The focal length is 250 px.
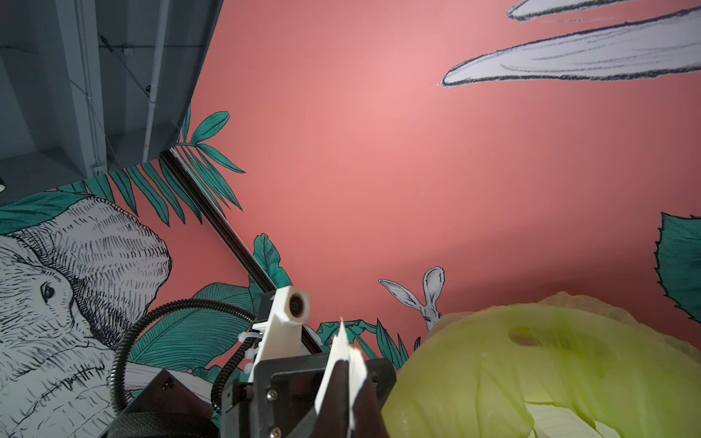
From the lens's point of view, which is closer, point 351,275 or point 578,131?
point 578,131

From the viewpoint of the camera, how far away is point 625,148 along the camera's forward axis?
28.8 cm

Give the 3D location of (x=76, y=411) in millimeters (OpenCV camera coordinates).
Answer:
(-589, 377, 532)

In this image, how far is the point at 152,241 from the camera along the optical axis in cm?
71.4

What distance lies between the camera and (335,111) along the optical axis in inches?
18.52

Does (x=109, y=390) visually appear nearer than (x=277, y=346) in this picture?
No

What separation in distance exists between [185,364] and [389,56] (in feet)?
2.76

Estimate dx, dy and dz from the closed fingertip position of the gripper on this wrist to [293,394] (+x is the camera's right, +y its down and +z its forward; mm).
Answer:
(-38, 60, 77)

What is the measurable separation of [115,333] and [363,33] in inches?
32.74

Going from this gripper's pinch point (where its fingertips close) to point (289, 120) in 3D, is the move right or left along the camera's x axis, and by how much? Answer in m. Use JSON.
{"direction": "left", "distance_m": 0.126}

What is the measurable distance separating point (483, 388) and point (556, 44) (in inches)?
15.74

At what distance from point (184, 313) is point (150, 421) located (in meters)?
0.63

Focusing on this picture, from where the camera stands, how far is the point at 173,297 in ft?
2.31

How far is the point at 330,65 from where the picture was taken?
43.8 centimetres

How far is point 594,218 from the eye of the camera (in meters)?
0.33

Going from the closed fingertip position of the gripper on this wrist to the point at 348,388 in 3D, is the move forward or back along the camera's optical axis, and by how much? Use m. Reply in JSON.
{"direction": "back", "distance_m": 0.021}

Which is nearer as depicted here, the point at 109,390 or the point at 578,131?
the point at 578,131

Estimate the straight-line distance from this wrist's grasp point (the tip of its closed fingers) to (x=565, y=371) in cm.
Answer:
30.8

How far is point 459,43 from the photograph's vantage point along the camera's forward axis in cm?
33.0

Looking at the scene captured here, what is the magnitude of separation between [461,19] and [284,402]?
0.43 metres

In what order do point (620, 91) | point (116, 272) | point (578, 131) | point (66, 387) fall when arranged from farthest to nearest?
point (116, 272) → point (66, 387) → point (578, 131) → point (620, 91)

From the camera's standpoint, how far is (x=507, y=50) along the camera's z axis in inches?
12.10

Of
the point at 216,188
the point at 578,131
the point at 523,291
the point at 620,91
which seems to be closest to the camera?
the point at 620,91

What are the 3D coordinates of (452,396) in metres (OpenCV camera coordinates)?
(0.137, 0.208, 0.319)

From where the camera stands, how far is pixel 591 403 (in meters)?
0.26

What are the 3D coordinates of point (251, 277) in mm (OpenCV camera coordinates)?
(-337, 173, 869)

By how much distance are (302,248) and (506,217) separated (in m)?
0.50
